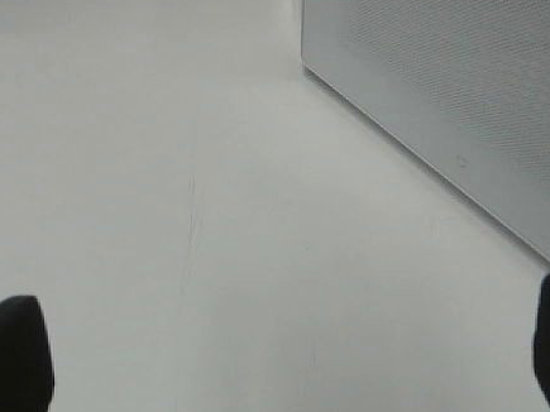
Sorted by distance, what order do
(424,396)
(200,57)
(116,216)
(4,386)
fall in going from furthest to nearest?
(200,57) > (116,216) > (424,396) > (4,386)

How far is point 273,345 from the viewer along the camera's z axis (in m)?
0.392

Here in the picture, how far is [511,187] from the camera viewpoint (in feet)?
1.247

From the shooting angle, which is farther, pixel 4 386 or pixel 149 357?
pixel 149 357

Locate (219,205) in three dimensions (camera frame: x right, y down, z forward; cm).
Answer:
(-4.1, -0.1, 46.0)

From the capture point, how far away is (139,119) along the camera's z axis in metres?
0.516

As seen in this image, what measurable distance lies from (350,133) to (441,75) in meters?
0.125

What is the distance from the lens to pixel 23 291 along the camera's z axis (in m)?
0.419

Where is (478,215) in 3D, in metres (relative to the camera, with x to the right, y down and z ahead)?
(0.148, 0.007, 0.450)

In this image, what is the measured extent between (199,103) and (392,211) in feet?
0.625

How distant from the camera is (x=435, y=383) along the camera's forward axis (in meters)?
0.375

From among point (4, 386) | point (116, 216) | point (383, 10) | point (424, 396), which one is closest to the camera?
point (4, 386)

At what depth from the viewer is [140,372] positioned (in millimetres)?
383

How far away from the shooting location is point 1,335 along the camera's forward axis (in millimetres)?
106

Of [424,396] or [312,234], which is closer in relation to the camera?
[424,396]

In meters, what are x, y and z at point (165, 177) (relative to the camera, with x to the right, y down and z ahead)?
(-0.083, -0.022, 0.477)

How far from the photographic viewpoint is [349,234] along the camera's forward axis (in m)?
0.441

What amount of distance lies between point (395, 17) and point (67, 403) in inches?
12.21

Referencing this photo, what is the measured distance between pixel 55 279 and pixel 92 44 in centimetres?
25.0

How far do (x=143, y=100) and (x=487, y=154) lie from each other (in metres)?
0.289

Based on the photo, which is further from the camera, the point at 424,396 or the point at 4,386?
the point at 424,396

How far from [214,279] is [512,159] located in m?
0.205

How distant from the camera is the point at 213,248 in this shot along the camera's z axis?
0.437 metres
